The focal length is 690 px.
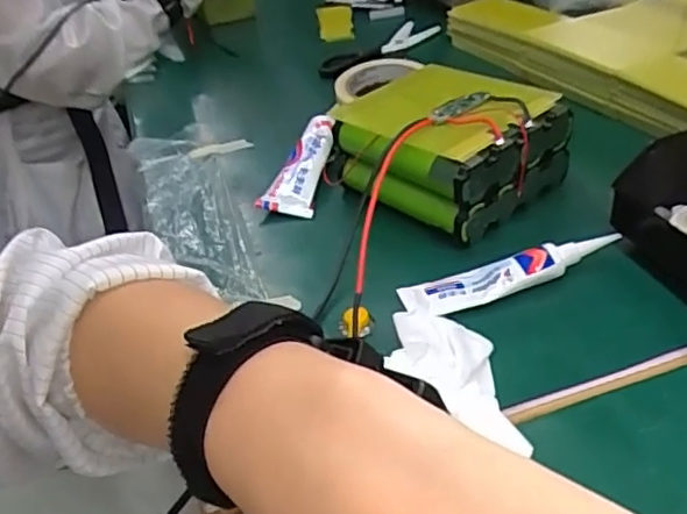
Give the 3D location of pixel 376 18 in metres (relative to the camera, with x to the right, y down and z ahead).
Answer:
(0.056, -0.402, 1.152)

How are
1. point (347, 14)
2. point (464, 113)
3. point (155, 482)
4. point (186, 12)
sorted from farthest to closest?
point (347, 14) → point (186, 12) → point (155, 482) → point (464, 113)

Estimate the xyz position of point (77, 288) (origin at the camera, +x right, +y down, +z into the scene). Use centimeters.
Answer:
(-10.5, 1.3, 27.1)

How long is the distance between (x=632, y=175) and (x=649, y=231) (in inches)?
2.16

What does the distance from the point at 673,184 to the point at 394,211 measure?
216 mm

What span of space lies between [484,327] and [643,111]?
39.7cm

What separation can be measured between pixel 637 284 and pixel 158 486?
0.494 m

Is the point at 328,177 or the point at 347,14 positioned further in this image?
the point at 347,14

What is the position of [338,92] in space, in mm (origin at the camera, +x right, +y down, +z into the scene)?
(-6, -201, 836)

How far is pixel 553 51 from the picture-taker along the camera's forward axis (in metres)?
0.821

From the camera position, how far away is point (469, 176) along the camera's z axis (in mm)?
506

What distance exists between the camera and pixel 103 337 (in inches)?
10.72

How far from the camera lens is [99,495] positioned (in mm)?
701

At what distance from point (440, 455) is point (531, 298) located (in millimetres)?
341

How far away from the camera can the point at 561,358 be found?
17.57 inches

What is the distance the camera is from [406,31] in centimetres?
107.5

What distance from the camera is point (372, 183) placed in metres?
0.584

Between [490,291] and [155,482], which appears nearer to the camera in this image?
[490,291]

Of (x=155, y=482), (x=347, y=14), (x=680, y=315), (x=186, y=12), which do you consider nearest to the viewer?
(x=680, y=315)

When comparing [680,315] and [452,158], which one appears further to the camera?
[452,158]

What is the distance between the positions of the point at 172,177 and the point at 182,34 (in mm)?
385

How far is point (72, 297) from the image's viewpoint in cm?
27.2

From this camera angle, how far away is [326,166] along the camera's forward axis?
627 mm
